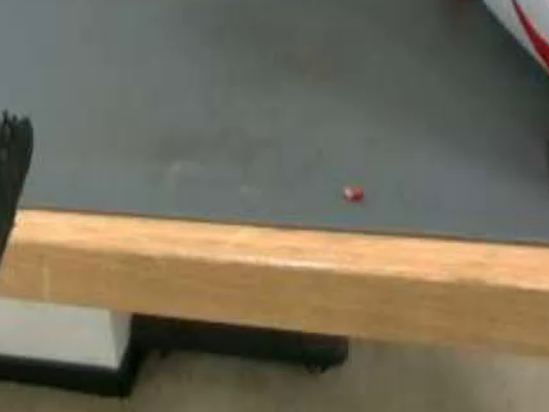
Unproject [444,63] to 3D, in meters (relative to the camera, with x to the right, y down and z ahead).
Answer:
(0.094, -0.060, 0.349)

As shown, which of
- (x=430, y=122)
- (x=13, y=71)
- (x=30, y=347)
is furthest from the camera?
(x=30, y=347)

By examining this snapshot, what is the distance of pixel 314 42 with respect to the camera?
37.6 centimetres

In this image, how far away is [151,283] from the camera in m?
0.26

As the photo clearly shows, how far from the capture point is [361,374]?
127.5cm

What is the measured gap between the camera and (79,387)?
4.118 ft

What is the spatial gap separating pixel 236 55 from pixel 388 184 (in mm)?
133

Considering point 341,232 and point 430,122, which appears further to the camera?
point 430,122

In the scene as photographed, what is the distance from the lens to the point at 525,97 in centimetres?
31.7

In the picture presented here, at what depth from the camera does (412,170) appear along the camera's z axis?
27.7 centimetres

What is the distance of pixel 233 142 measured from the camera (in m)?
0.30

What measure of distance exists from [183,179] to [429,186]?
0.350ft

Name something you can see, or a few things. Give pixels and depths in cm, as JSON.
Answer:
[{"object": "tiny red crumb", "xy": [353, 195], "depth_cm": 26.5}]

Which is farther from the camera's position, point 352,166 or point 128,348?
point 128,348

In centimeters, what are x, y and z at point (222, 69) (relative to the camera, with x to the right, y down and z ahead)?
(-3.1, -5.9, 35.5)

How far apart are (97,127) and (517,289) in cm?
20.2

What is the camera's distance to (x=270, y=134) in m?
0.30

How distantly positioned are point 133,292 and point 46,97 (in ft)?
0.40
